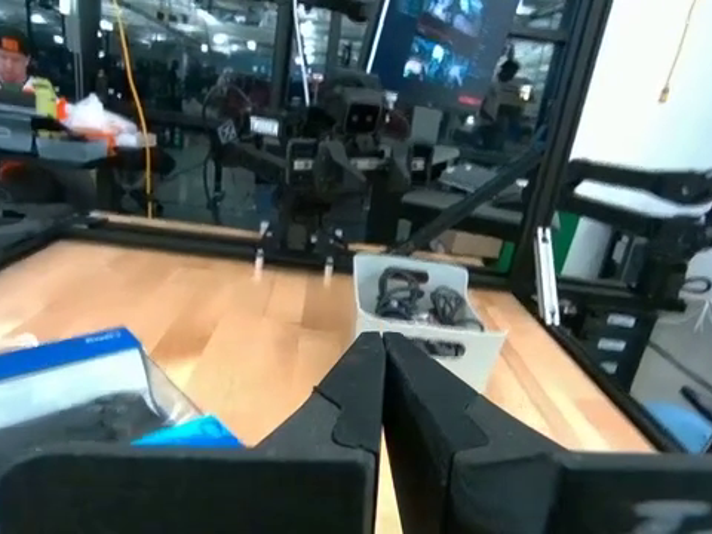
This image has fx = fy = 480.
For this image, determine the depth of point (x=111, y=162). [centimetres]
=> Approximately 221.9 centimetres.
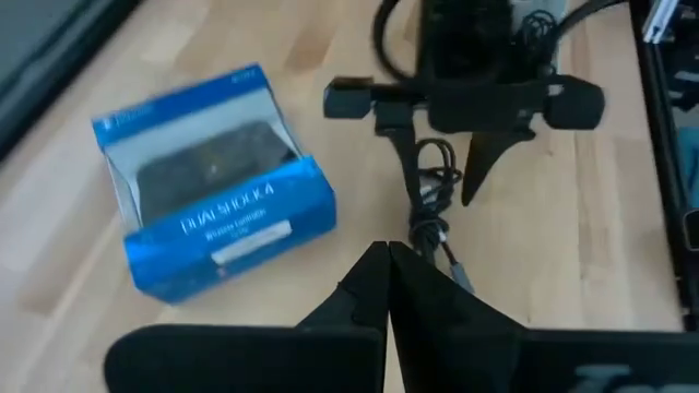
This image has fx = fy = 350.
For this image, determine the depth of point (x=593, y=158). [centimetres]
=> Approximately 41.0 centimetres.
